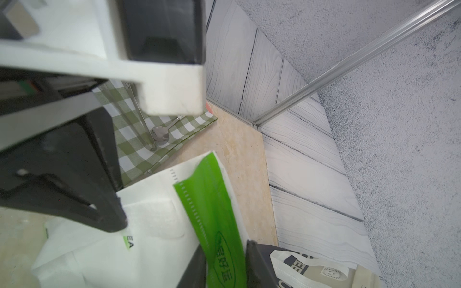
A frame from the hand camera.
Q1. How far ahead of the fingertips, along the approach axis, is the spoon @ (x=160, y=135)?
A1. Approximately 10.3 in.

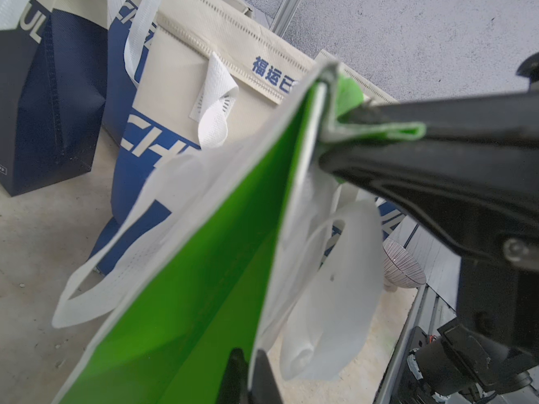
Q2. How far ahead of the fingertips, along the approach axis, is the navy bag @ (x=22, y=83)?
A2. Approximately 7.0 in.

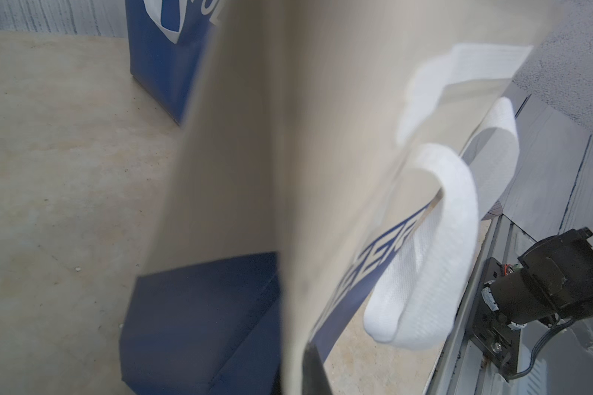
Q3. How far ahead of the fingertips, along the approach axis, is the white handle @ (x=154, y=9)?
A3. Approximately 10.9 in.

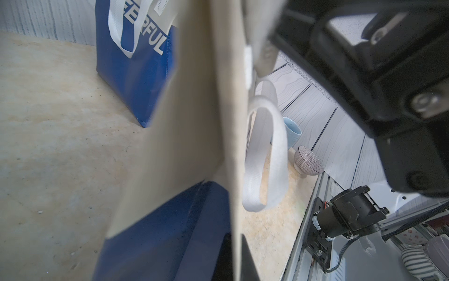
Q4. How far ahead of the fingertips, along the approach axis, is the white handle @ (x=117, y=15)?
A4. Approximately 10.4 in.

